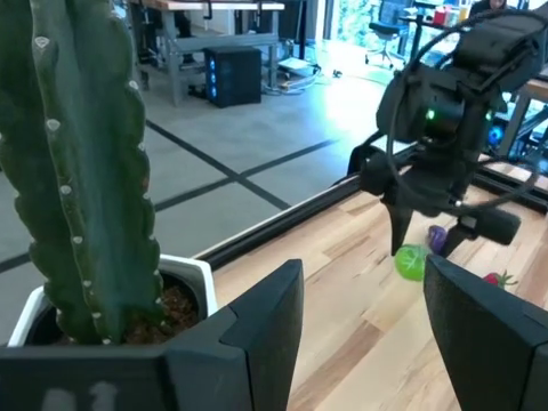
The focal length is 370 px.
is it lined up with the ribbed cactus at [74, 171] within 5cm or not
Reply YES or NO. NO
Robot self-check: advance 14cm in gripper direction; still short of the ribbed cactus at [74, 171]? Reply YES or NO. NO
